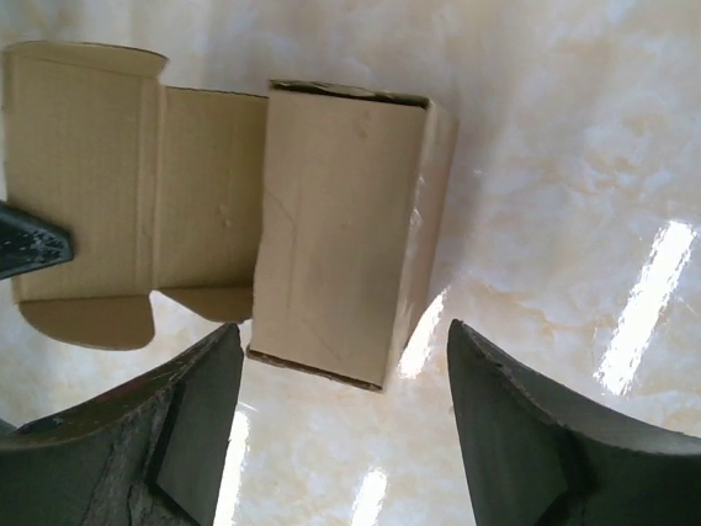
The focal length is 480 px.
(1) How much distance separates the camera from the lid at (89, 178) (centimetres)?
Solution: 21 cm
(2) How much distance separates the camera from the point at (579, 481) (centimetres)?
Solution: 6 cm
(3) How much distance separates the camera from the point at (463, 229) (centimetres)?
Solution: 26 cm
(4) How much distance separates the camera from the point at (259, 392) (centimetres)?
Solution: 33 cm
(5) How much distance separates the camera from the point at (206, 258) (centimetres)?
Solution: 24 cm
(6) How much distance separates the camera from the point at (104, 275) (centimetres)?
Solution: 23 cm
